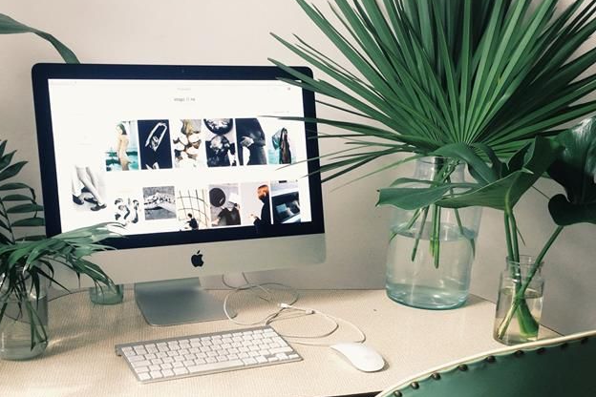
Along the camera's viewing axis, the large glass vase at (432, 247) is 2.4 m out.
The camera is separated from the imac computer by 2.3 m.
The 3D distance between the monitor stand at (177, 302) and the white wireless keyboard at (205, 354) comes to 0.3 m.
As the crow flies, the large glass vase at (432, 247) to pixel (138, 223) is 0.6 m.
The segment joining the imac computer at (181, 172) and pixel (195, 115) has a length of 0.1 m.
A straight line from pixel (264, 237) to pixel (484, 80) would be 0.5 m long.
